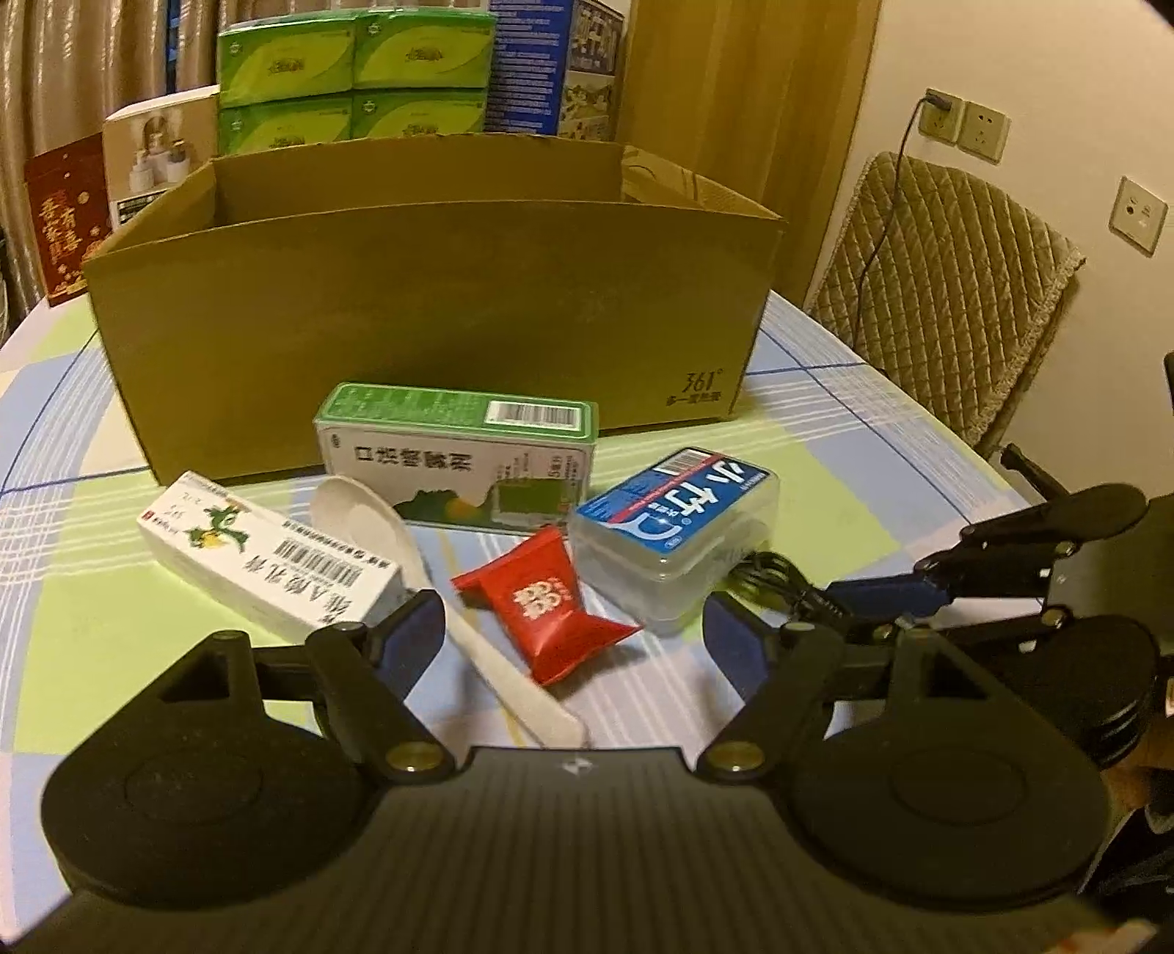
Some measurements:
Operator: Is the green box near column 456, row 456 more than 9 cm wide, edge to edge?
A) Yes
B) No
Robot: B
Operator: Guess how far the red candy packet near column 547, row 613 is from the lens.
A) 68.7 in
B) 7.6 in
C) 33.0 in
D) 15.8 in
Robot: B
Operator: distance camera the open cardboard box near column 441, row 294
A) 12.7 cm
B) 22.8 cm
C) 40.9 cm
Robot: B
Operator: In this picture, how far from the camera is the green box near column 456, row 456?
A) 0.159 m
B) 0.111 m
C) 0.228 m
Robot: C
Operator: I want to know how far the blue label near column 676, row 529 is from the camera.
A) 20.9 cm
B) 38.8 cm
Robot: A
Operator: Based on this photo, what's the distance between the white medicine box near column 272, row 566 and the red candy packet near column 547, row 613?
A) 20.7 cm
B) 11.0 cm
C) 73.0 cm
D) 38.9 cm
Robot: B
